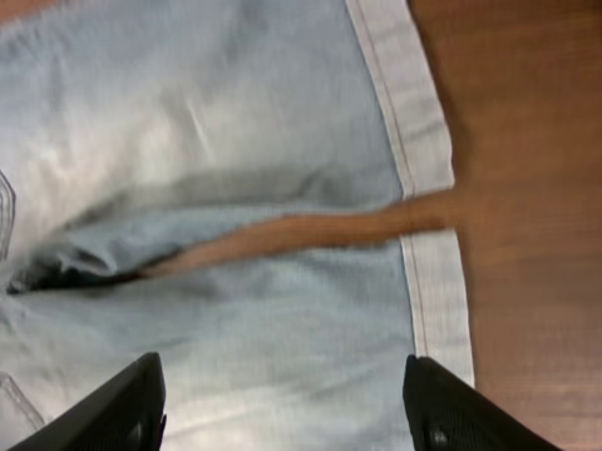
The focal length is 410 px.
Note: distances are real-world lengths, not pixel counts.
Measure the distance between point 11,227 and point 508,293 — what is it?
36.1cm

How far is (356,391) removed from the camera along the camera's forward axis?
0.908 feet

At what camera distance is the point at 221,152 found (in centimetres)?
27.9

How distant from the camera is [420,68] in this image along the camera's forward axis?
0.840 feet

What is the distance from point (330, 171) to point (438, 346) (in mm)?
135

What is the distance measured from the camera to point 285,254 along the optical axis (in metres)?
0.278

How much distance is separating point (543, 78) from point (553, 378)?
18.6 cm

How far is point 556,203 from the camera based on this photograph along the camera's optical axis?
0.819 feet

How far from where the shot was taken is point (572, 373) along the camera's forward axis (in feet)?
0.837

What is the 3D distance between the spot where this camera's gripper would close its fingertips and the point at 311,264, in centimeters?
18.1

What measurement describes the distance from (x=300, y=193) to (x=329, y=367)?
12.0cm

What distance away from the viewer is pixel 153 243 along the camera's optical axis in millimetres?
292

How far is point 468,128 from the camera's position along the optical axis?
254 mm

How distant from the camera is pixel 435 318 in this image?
0.871 feet

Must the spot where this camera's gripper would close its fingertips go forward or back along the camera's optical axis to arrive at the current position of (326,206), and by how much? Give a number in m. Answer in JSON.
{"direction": "forward", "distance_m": 0.176}

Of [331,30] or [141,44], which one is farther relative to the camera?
[141,44]

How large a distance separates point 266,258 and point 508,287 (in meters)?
0.157

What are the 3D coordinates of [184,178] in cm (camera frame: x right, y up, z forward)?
(-8.2, 3.3, 28.5)

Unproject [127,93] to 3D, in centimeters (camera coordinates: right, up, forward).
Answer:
(-12.4, 9.5, 28.7)

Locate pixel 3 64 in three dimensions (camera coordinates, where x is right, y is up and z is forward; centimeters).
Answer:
(-22.6, 12.2, 30.1)

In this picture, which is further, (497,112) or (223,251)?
(223,251)

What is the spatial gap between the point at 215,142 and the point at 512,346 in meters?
0.236

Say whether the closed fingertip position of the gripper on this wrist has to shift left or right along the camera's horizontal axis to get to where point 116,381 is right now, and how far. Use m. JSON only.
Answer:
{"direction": "left", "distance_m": 0.033}

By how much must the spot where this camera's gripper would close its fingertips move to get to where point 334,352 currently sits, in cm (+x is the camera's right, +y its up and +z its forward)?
(2.4, -5.2, 18.2)
